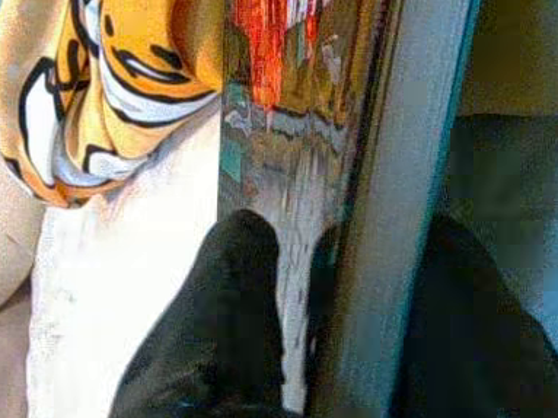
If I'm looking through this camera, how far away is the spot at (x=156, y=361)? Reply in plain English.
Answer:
Its depth is about 6.8 cm.
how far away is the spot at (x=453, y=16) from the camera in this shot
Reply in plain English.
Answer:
Looks like 6.4 cm.
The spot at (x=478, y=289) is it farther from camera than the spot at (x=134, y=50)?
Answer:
No.
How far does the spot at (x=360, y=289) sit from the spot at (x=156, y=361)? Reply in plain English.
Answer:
Roughly 2.5 cm in a straight line.
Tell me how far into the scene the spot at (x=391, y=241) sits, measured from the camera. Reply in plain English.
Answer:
It's about 6.7 cm away.
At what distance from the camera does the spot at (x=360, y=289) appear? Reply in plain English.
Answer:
6.8 cm or so.
